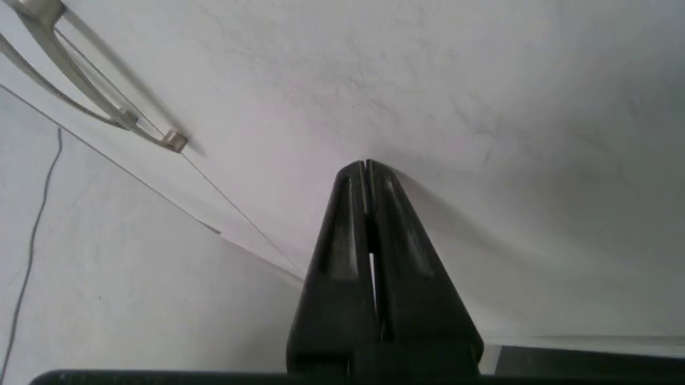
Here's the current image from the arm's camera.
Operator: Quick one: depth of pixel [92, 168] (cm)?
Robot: ~98.8 cm.
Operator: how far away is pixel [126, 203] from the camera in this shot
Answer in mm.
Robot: ~929 mm.
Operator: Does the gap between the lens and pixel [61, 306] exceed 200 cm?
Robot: No.
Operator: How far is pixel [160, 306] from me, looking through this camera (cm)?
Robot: ~85.5 cm.
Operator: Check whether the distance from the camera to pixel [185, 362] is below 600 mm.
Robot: No.
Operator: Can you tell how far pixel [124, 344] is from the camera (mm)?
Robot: ~844 mm.
